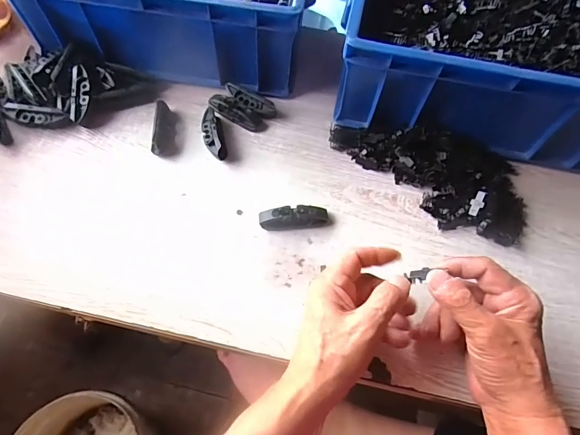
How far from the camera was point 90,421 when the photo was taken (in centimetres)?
92.6

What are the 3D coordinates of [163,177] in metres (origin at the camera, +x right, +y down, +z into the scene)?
(-0.144, -0.046, 0.453)

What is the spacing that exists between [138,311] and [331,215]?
22.1 cm

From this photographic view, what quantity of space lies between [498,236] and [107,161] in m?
0.442

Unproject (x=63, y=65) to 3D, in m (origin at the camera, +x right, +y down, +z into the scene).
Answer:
(-0.263, -0.177, 0.462)

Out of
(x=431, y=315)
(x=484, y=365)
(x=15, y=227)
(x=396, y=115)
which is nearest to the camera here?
(x=484, y=365)

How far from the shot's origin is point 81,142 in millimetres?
464

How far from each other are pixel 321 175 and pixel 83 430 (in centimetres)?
86.1

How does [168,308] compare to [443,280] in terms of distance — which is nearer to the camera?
[443,280]

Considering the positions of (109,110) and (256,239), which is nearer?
(256,239)

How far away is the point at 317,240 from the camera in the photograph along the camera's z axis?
423mm

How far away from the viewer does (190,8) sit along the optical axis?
0.413 meters

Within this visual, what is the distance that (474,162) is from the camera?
444mm

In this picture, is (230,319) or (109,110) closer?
(230,319)

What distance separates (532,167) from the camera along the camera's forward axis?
0.487m

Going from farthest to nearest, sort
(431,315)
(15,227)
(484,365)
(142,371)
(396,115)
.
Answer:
(142,371)
(396,115)
(15,227)
(431,315)
(484,365)

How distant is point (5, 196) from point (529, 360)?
1.662 feet

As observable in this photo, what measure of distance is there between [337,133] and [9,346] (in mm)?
1046

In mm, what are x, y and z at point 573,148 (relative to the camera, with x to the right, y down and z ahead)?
(327, -80, 460)

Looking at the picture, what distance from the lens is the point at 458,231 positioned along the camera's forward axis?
1.436 feet

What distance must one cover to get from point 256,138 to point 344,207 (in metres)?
0.138

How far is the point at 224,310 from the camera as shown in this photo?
1.278 feet

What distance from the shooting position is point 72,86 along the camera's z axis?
46.1 centimetres
